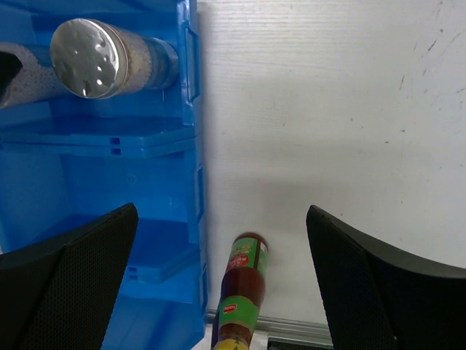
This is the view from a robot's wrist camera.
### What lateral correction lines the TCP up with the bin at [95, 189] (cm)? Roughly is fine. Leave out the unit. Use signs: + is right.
-20

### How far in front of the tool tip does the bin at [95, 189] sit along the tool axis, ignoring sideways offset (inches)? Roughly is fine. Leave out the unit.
7

